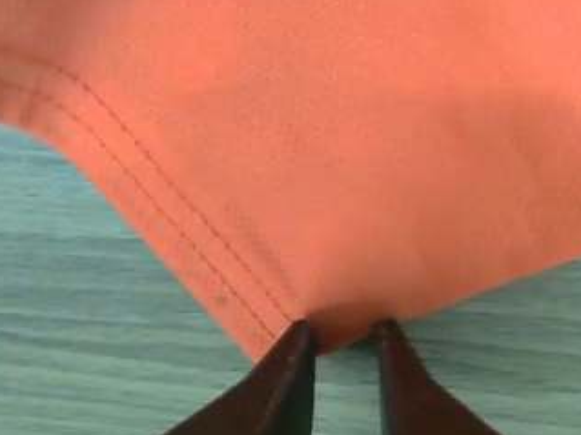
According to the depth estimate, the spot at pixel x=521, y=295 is 5.4in from the camera.
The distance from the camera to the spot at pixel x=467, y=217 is 5.1in.
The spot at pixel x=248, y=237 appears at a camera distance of 5.7in.
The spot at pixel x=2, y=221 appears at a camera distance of 6.4in.
